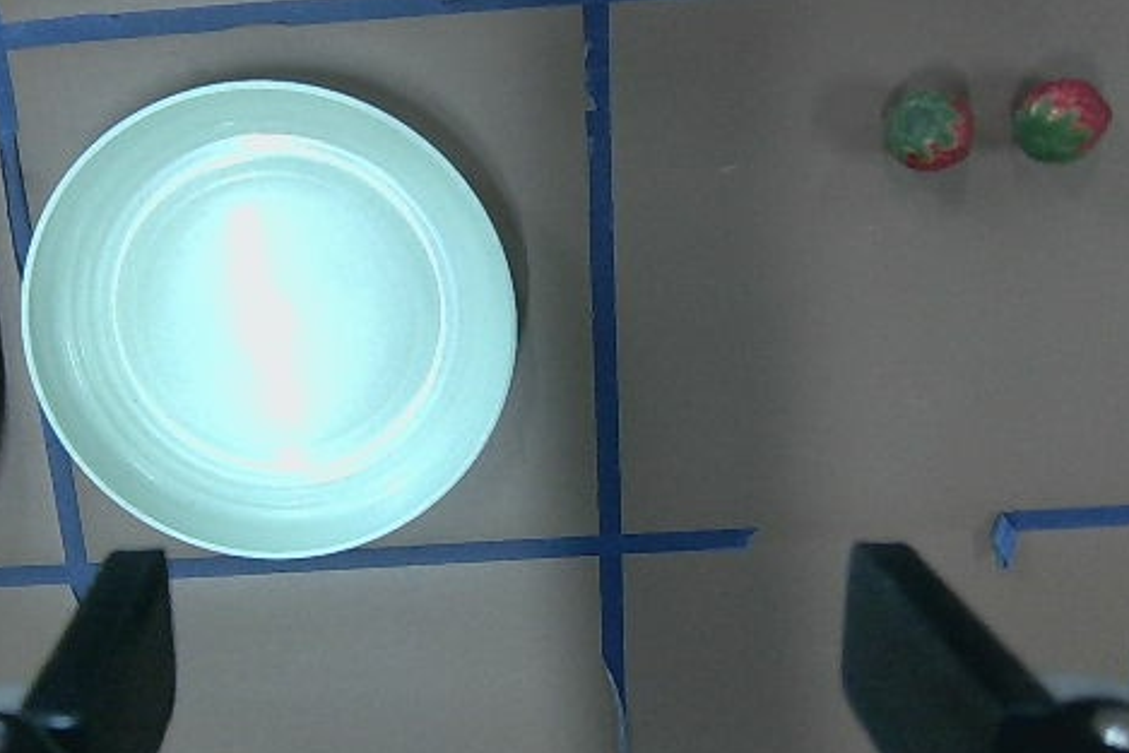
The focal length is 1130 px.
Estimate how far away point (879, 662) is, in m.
0.135
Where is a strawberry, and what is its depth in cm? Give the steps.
Position in the image: (1062, 116)
Edges: (1030, 90), (1090, 150)
Apparent size = √((1090 − 1030)² + (150 − 90)²) = 85 px
True size ≈ 3.1 cm
Distance = focal length × true size / apparent size = 1130 × 3.1 / 85 = 41.2 cm
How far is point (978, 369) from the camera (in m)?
0.471
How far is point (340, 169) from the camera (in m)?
0.445
